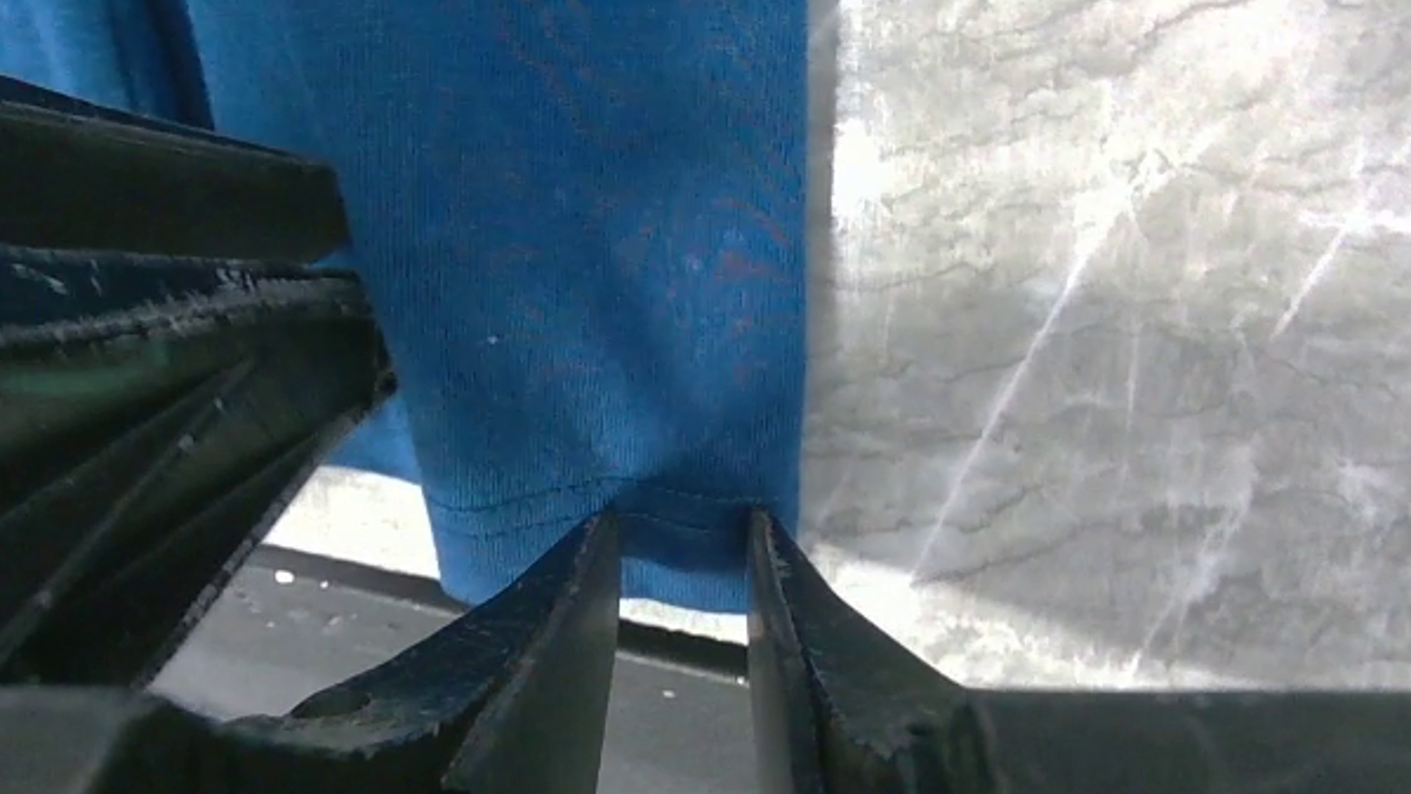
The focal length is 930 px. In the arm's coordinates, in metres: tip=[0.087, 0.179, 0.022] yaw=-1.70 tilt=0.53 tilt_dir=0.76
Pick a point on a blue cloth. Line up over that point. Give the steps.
Blue cloth: pixel (540, 62)
Where the gripper would land: (696, 519)
Offset right in the picture ~ -0.023 m
Offset up in the picture ~ 0.071 m
Picture right, in the arm's axes = (cos(yaw), sin(yaw)) = (cos(-1.70), sin(-1.70)) = (-0.129, -0.992)
Picture up, in the arm's axes = (-sin(yaw), cos(yaw)) = (0.992, -0.129)
Move = offset right * picture right + offset up * picture up = -0.023 * (-0.129, -0.992) + 0.071 * (0.992, -0.129) = (0.073, 0.014) m
New position = tip + move = (0.087, 0.179) + (0.073, 0.014) = (0.160, 0.193) m
Length of the move = sqrt(0.073**2 + 0.014**2) = 0.074 m
Lined up to begin with (within 0.02 m)? 0.074 >= 0.02, so no
